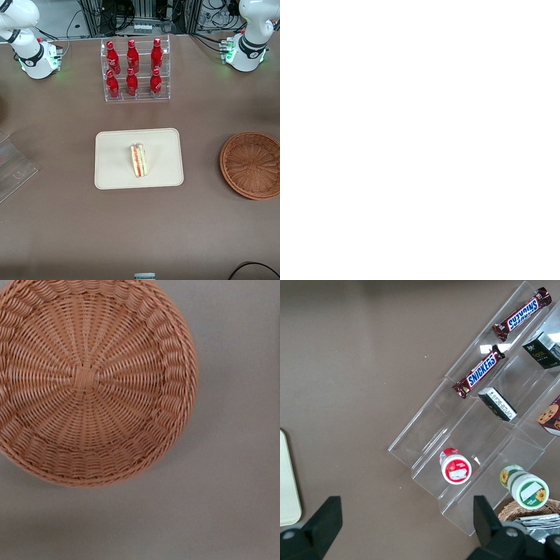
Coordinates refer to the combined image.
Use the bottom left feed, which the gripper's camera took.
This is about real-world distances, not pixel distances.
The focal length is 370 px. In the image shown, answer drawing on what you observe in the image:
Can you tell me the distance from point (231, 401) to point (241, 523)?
21.6cm

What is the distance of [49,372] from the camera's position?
506 millimetres

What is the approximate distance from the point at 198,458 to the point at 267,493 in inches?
5.41

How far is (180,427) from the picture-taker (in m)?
0.498

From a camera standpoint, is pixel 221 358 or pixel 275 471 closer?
pixel 221 358

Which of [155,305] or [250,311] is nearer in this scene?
[155,305]

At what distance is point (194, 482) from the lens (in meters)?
0.589

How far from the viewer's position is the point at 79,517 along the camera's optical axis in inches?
22.87

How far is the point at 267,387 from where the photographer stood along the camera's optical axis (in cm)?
56.2

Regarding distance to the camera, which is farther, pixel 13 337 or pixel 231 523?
pixel 231 523

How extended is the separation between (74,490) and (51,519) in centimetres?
6.6

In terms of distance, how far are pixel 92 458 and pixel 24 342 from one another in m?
0.186

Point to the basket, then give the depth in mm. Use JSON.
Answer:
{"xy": [83, 369], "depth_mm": 509}

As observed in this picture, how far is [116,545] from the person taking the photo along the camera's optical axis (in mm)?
602

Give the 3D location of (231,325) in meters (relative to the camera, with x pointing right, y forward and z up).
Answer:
(0.126, 0.532, 0.130)

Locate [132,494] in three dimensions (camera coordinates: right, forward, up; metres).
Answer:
(-0.012, 0.581, -0.120)

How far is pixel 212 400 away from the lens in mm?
556

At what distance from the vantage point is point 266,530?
62.9 centimetres
